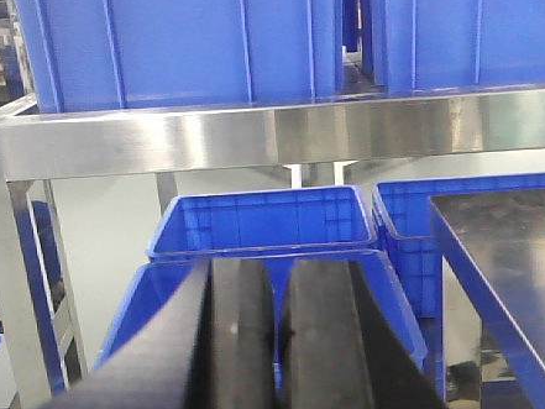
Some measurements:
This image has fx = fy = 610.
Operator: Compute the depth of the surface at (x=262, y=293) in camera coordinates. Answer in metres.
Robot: 0.109 m.
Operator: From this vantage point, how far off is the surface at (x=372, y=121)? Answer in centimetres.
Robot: 58.3 cm.
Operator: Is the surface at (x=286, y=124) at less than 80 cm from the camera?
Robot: Yes.
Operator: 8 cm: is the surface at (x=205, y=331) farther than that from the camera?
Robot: Yes.
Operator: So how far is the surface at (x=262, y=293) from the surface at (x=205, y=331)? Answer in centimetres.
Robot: 1.7 cm.
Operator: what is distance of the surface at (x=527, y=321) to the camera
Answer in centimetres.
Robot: 41.0 cm.
